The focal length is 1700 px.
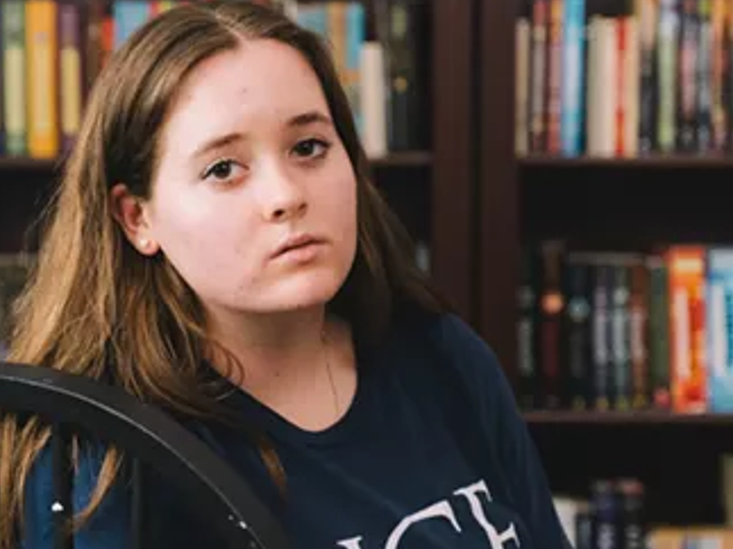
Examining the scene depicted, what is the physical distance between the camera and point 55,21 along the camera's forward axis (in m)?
2.52

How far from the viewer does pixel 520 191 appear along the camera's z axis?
279cm

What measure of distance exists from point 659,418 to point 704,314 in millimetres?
173

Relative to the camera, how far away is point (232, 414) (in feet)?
3.68

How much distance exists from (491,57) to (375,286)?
1.26 meters

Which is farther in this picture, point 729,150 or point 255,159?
point 729,150

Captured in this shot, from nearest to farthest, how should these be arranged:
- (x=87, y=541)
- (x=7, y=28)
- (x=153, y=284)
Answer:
(x=87, y=541)
(x=153, y=284)
(x=7, y=28)

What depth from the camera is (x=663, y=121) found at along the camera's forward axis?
258 cm

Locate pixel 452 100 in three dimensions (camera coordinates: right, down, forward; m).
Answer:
(0.13, -0.25, 2.51)

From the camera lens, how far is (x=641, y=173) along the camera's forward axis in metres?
2.82

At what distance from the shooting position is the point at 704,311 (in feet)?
8.48

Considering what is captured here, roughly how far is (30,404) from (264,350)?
1.12 ft

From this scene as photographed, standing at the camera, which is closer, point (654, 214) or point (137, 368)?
point (137, 368)

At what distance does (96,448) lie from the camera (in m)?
1.00

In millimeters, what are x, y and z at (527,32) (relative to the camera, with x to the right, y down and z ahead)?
(239, -360, 2561)

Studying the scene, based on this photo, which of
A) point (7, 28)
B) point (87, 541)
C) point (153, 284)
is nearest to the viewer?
point (87, 541)

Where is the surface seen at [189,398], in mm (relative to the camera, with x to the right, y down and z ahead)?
(-115, 80, 1101)

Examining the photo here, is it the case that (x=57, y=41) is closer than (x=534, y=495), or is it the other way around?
(x=534, y=495)

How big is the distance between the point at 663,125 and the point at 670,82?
0.06m

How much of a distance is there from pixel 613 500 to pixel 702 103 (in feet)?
2.00

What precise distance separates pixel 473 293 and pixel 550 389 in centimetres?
19

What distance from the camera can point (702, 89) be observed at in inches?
101

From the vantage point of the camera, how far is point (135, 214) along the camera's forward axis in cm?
115
